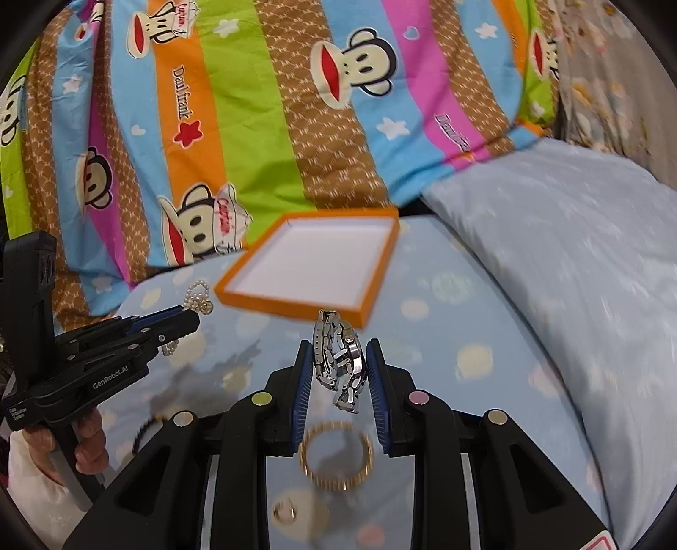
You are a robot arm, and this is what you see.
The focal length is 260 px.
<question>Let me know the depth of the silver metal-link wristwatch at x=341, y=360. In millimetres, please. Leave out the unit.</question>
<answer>115</answer>
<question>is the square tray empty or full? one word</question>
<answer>empty</answer>
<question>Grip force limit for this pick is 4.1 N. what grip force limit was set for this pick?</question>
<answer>The grip force limit is 4.1 N.</answer>
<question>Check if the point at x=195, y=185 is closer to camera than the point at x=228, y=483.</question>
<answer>No.</answer>
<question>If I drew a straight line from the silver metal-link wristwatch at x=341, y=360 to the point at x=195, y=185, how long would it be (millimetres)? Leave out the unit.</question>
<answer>520</answer>
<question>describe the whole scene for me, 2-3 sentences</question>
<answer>A black gripper holds a silver metal-link item, likely a watch, above a pale blue polka-dot surface with a shallow orange-edged tray and some jewellery-like rings and beads on it. Behind it hangs a bright striped cloth printed with cartoon monkey faces. Another black handheld gripper, held by a hand, reaches in from the left near a string of pearly beads.</answer>
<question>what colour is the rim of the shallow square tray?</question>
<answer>orange</answer>
